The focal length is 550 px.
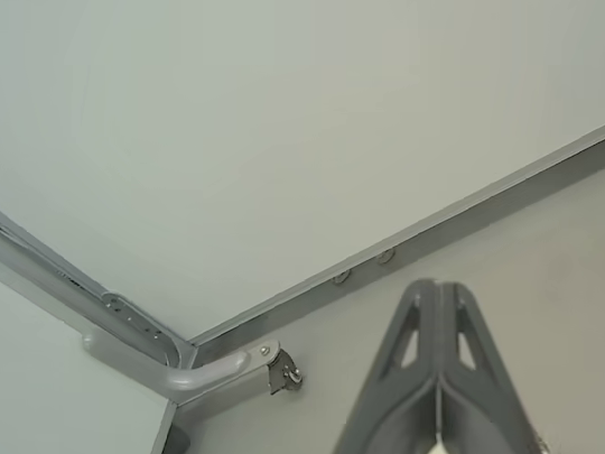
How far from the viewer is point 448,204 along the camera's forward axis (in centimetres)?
79.5

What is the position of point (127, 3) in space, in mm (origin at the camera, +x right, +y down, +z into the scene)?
(-194, -252, 687)

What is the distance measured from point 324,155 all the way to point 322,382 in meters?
0.343

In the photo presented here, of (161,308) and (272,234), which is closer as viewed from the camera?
(272,234)

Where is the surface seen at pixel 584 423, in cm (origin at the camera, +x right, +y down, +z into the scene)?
(28.4, 20.1, 51.1)

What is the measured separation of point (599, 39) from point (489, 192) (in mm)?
249

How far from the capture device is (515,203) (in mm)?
808

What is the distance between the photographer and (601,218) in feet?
2.209

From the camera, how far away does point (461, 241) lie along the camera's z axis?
84.1 cm

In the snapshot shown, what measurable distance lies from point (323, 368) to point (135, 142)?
0.420 meters

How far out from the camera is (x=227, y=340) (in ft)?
3.481

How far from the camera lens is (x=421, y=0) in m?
0.633

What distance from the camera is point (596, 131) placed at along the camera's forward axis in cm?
69.1

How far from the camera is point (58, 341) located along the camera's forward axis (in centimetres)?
84.2

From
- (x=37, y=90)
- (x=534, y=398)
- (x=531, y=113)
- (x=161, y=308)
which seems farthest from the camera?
(x=161, y=308)

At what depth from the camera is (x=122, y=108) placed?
77.4 centimetres

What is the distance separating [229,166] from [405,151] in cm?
24.5

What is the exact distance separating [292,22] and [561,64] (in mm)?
331

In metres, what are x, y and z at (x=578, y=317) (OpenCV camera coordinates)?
(0.322, 0.107, 0.597)

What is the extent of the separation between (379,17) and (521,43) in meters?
0.174

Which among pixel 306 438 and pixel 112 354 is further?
pixel 112 354

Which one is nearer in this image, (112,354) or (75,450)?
(75,450)

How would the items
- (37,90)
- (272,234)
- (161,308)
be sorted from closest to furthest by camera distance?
(37,90), (272,234), (161,308)
